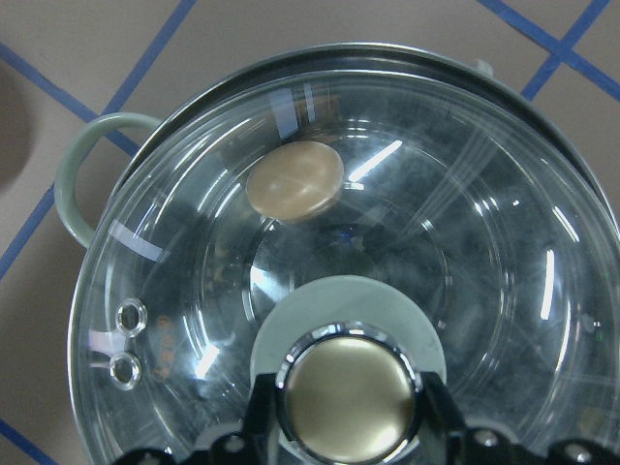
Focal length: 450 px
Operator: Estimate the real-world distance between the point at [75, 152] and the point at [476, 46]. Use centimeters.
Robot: Somewhere around 26.8cm.
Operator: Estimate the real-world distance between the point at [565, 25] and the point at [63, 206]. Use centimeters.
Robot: Somewhere around 33.9cm.
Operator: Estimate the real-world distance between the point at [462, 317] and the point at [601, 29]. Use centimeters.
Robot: Somewhere around 23.1cm.
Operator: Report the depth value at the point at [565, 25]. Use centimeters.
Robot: About 31.3cm from the camera.
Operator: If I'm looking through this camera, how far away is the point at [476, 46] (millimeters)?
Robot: That's 317mm.
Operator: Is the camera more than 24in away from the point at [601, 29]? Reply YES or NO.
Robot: NO
